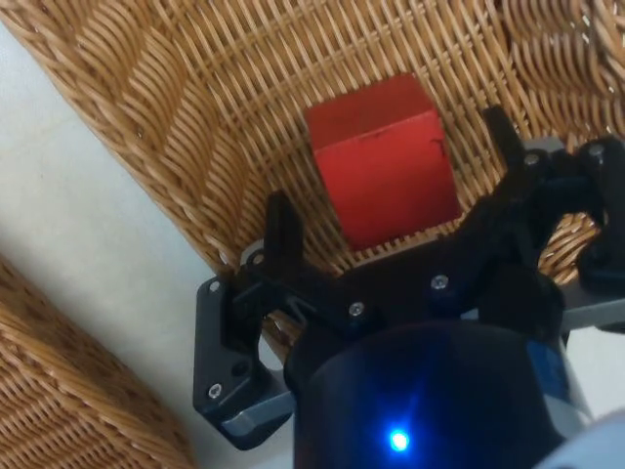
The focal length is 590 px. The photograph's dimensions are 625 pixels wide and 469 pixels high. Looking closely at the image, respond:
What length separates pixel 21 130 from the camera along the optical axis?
0.911 ft

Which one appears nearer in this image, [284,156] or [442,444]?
[442,444]

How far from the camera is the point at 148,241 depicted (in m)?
0.317

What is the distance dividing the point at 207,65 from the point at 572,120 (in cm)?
16.4

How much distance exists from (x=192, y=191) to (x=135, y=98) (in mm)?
41

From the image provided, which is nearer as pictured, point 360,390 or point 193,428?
point 360,390

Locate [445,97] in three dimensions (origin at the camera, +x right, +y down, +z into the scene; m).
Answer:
(0.061, -0.069, 0.278)

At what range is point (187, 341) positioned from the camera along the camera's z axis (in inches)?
14.04

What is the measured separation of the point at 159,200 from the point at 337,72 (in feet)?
0.330

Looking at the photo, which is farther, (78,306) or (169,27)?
(78,306)

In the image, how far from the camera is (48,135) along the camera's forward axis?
28.0cm

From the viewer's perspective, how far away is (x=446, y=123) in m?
0.285

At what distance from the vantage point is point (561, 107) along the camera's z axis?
27.0 centimetres

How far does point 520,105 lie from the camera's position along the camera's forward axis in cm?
28.3

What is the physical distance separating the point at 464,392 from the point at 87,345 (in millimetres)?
270

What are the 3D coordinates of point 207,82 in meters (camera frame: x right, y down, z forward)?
(-0.047, -0.072, 0.263)

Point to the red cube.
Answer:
(384, 161)

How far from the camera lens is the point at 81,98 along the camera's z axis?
0.658ft
